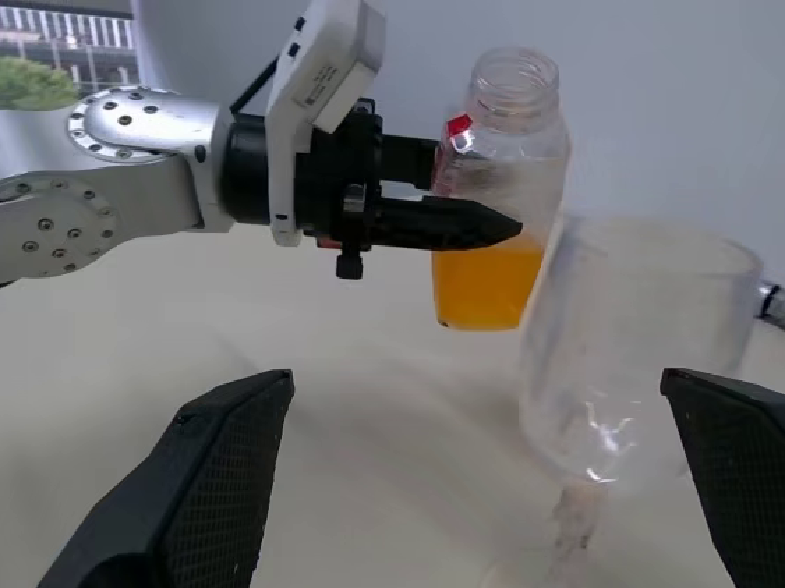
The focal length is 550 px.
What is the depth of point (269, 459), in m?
0.090
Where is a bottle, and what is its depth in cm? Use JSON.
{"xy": [505, 152], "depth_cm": 25.6}
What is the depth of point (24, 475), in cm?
29.9
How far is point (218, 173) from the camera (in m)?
0.261
